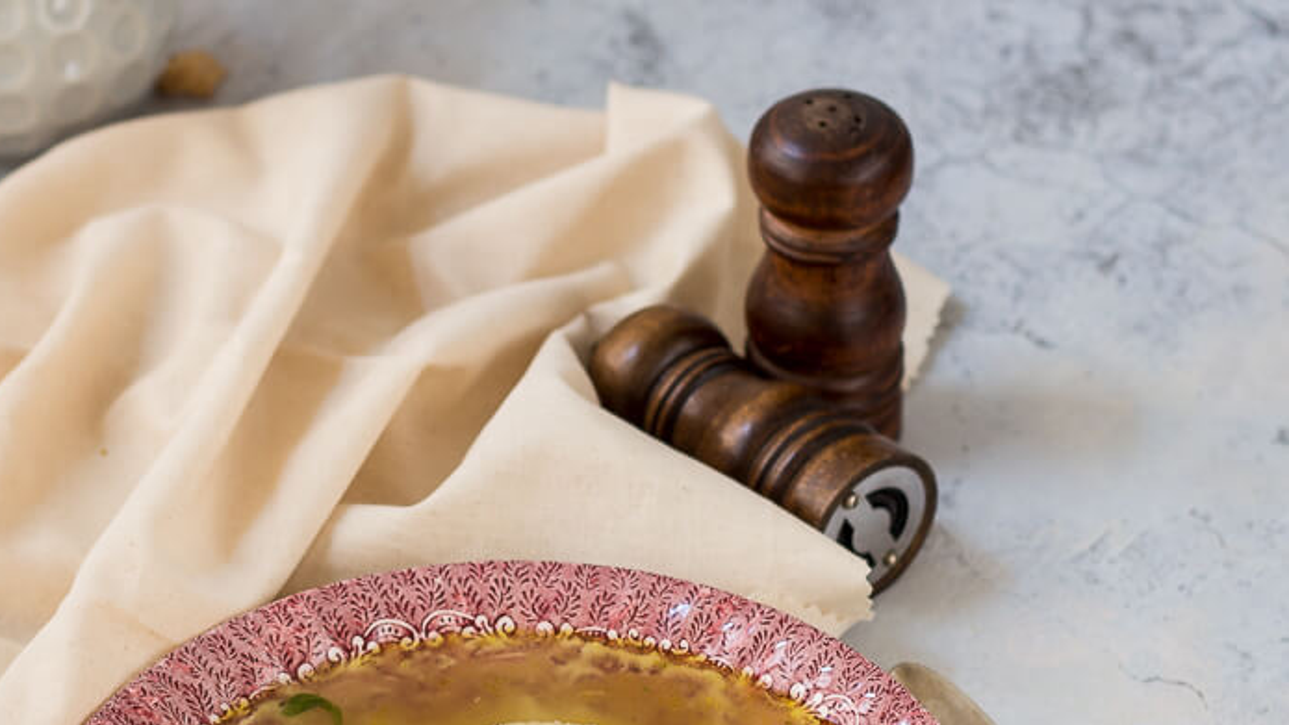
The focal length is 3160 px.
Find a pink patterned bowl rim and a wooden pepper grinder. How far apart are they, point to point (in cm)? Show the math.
Pink patterned bowl rim: at (522, 612), depth ≈ 81.0 cm
Wooden pepper grinder: at (829, 249), depth ≈ 86.5 cm
Gap across the image ≈ 13.2 cm
Depth gap = 86.5 - 81.0 = 5.5 cm
Straight-line distance = sqrt(gap across the image^2 + depth gap^2) = sqrt(13.2^2 + 5.5^2) = 14.3 cm
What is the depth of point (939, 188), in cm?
104.5
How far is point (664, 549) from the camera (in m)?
0.840
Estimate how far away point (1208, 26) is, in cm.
109.4
